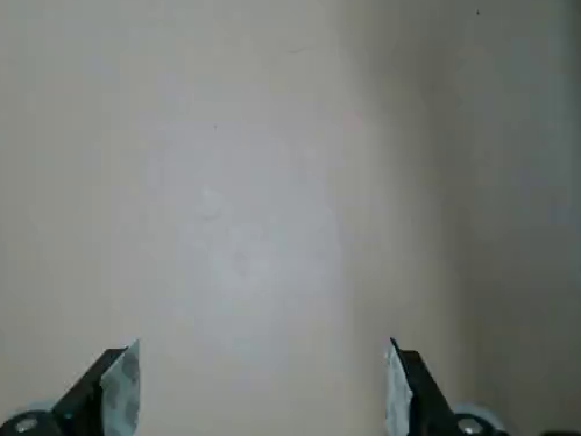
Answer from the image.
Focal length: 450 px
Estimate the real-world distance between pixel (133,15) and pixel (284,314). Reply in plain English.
My estimate is 38.8 cm.

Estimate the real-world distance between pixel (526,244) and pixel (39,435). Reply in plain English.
My estimate is 53.7 cm.

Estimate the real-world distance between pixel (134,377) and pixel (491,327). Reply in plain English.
My estimate is 50.9 cm.

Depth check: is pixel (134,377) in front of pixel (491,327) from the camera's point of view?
Yes

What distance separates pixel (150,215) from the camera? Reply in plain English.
Estimated at 54.5 cm.

